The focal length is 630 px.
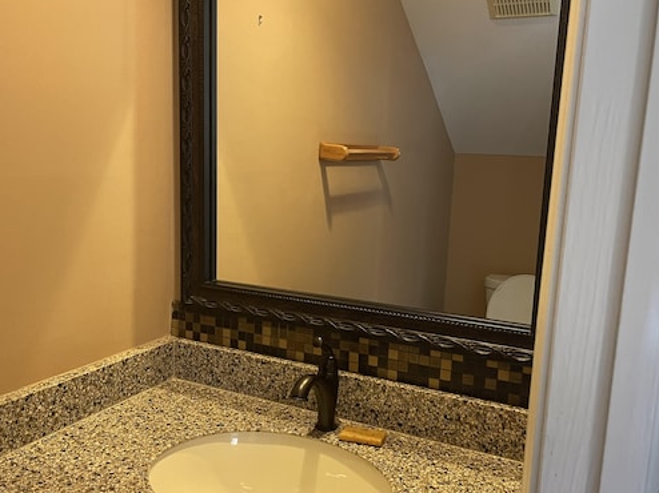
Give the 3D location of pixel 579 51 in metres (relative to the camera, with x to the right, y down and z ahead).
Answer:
(0.16, -0.13, 0.43)

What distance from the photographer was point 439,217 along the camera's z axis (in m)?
1.32

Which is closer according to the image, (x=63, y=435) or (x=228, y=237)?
(x=63, y=435)

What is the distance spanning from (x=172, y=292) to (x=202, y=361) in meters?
0.19

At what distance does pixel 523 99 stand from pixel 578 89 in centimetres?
83

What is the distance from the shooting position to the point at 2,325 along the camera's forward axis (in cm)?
110

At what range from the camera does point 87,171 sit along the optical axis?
49.4 inches

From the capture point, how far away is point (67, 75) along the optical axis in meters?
1.19

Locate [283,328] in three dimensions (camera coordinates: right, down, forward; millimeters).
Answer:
(-103, 183, 1397)

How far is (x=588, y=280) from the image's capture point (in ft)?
1.41

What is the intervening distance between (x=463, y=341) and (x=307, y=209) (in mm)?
492

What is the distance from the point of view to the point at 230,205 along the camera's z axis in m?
1.50

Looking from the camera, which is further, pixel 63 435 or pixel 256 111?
pixel 256 111

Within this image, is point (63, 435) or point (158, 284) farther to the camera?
point (158, 284)

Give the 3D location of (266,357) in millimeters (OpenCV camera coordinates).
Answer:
(-142, 250, 1404)

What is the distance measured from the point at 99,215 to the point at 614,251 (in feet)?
3.59

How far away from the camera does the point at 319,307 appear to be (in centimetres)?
136

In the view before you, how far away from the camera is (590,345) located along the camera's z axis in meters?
0.43

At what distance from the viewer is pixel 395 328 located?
1292 millimetres

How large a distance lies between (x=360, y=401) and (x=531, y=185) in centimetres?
55

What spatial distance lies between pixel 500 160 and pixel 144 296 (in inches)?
32.6
